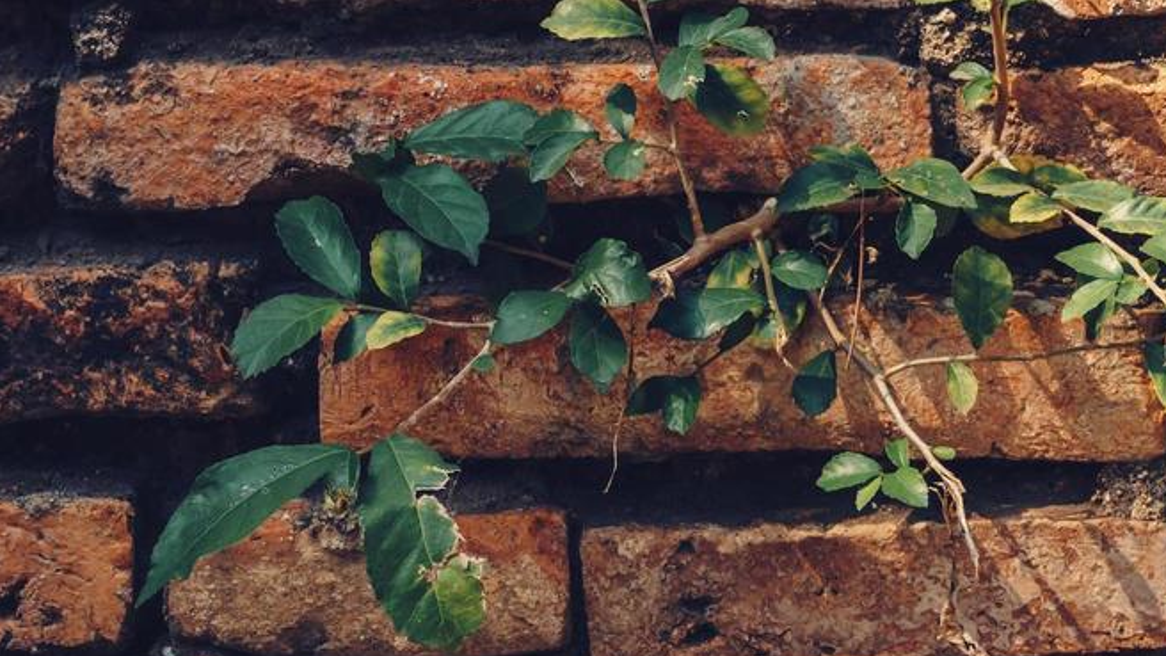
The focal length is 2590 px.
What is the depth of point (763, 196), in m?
0.669
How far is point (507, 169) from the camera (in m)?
0.649
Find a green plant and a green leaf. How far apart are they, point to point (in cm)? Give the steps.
Green plant: at (750, 255), depth ≈ 65.3 cm
Green leaf: at (416, 544), depth ≈ 59.9 cm
Difference in the image plane ≈ 10.2 cm
Depth difference = 65.3 - 59.9 = 5.4 cm
Straight-line distance = sqrt(difference in the image plane^2 + depth difference^2) = sqrt(10.2^2 + 5.4^2) = 11.5 cm
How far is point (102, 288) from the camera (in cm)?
66.8
